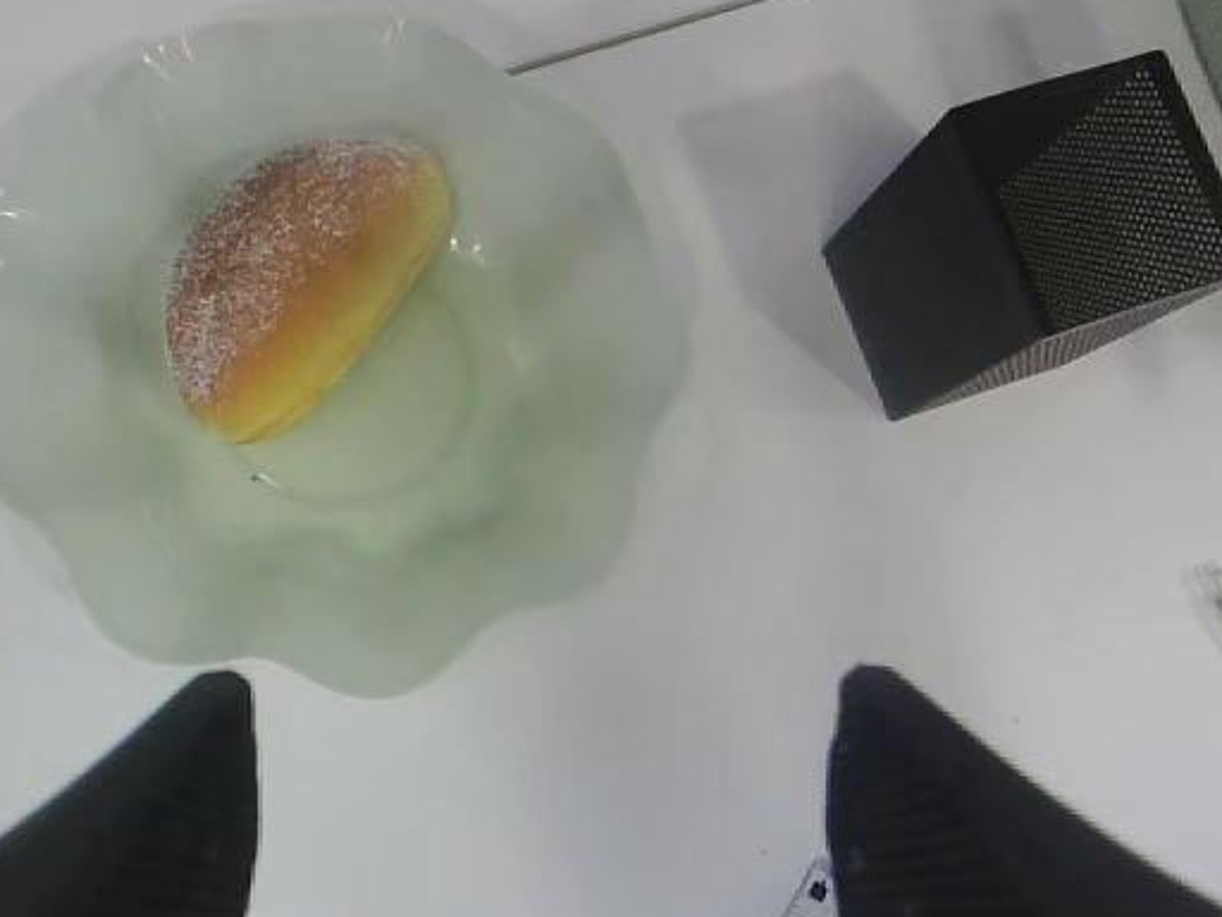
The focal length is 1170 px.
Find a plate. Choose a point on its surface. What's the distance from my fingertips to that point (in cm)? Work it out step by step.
Where the fingertips would meet: pixel (546, 751), depth ≈ 12.0 cm
Plate: pixel (120, 557), depth ≈ 35.5 cm
Ahead = object depth - fingertip depth = 35.5 - 12.0 = 23.5 cm
Right of the fingertips ≈ -12.4 cm
Down from the fingertips ≈ 0.3 cm
Straight-line distance = √(ahead² + right² + down²) = √(23.5² + (-12.4)² + 0.3²) = 26.6 cm
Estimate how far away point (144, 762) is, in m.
0.10
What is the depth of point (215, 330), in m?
0.36
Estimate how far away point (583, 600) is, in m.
0.41
